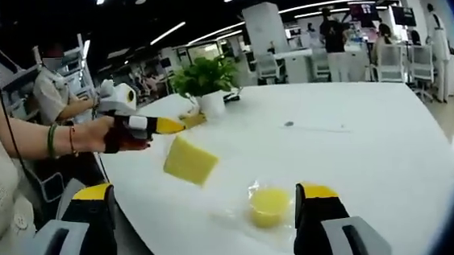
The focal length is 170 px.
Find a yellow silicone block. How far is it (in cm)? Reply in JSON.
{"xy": [191, 160], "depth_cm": 28.8}
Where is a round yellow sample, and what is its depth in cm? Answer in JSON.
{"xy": [269, 206], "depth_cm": 26.4}
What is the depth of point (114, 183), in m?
0.54
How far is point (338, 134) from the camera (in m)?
0.42
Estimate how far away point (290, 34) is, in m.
4.98
